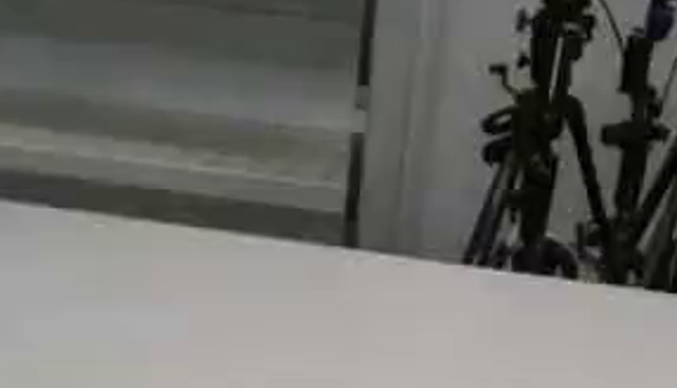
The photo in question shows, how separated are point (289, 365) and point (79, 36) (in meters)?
1.227

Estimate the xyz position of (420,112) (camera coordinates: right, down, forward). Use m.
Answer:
(0.165, -0.159, 1.586)

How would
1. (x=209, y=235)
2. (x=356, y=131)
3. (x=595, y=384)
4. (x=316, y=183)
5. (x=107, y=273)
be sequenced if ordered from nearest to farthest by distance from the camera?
(x=595, y=384)
(x=107, y=273)
(x=209, y=235)
(x=356, y=131)
(x=316, y=183)

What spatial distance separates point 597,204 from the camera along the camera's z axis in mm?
1201

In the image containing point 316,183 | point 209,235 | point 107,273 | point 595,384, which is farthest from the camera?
point 316,183

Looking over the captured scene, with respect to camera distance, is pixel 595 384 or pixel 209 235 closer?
pixel 595 384

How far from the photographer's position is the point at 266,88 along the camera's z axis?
1.483 meters

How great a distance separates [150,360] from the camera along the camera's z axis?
1.484 ft

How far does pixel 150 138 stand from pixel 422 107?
1.763ft

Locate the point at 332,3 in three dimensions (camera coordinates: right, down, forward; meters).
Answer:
(-0.006, -0.326, 1.427)

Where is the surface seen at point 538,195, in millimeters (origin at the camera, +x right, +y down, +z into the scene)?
(279, 2, 1080)

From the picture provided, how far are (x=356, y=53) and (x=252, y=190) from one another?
414 mm

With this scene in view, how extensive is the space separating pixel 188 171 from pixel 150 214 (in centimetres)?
42.0

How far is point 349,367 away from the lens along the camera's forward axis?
460 millimetres

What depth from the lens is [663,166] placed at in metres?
1.193

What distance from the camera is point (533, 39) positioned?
3.874 feet

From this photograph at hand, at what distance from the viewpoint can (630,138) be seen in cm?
111.9

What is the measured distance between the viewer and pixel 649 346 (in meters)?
0.516

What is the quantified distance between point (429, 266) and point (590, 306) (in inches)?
5.29

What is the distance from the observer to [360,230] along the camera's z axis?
103.5cm

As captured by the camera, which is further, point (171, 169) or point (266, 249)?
point (171, 169)

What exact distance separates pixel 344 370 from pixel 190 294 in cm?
14.5
